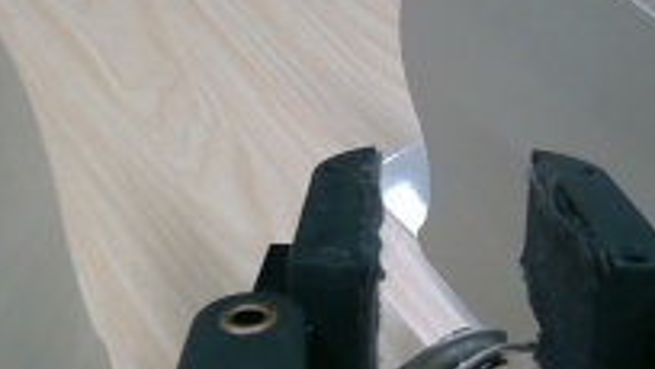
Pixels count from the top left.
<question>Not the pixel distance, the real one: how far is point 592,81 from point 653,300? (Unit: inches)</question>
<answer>2.8 in</answer>
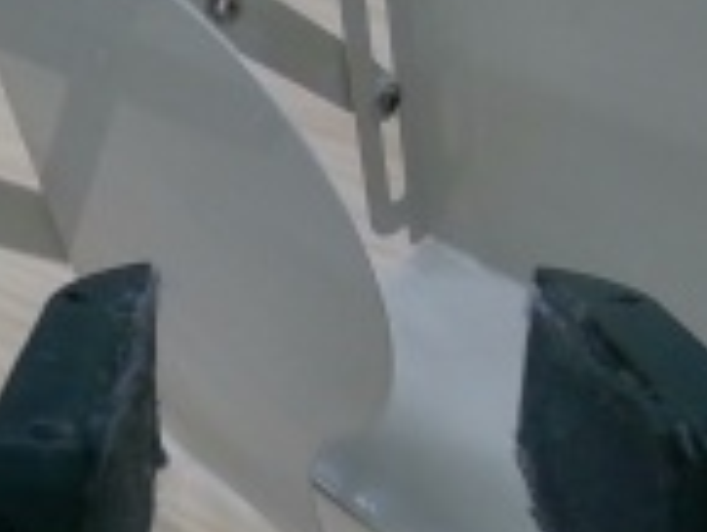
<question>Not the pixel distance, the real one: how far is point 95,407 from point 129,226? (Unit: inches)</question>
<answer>5.1 in</answer>
